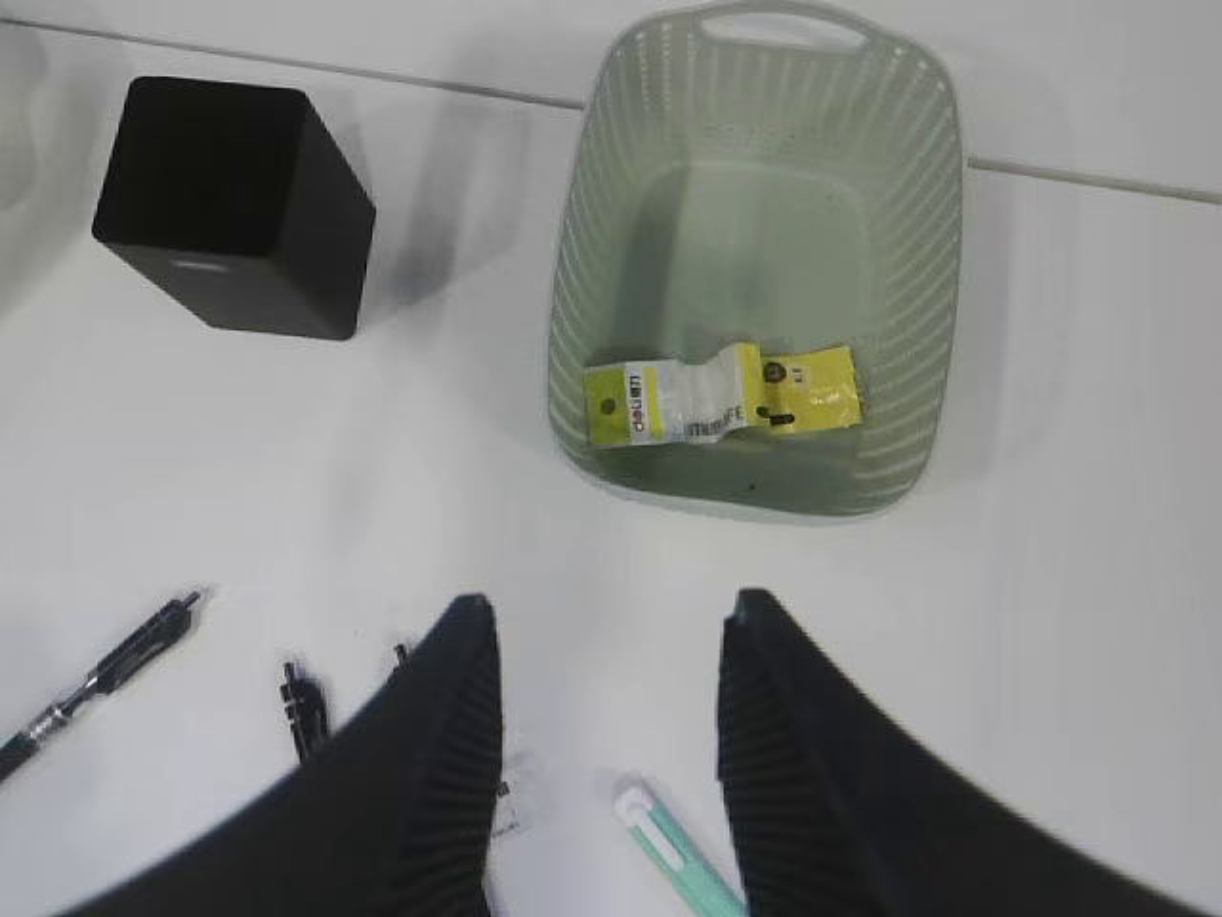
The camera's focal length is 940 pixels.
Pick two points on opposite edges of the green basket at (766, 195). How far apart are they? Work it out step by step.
Physical size ≈ 15.7 cm
Opposite edges: (563, 226), (957, 277)
Size in pixels = √((957 − 563)² + (277 − 226)²) = 397 px
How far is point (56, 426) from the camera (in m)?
0.46
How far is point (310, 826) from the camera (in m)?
0.07
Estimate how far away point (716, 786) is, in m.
0.41
